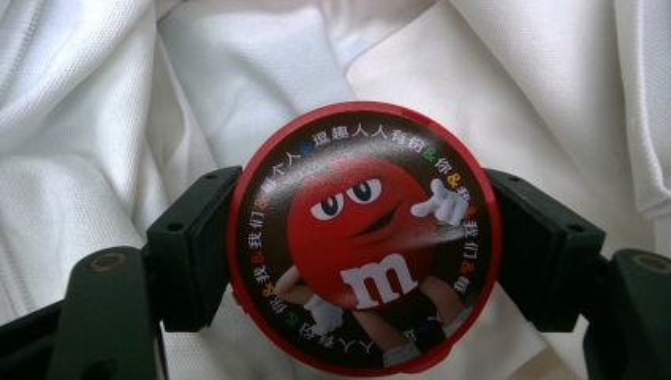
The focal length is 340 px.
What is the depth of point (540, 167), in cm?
14.6
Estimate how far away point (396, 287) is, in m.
0.07
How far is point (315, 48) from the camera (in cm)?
15.8
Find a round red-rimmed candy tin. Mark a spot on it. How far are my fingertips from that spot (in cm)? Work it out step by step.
Where the fingertips would meet: pixel (366, 196), depth ≈ 11.2 cm
Round red-rimmed candy tin: pixel (364, 238), depth ≈ 7.0 cm
Ahead = object depth − fingertip depth = 7.0 − 11.2 = -4.2 cm
Right of the fingertips ≈ -0.4 cm
Down from the fingertips ≈ 0.8 cm
Total distance = √(ahead² + right² + down²) = √((-4.2)² + (-0.4)² + 0.8²) = 4.3 cm
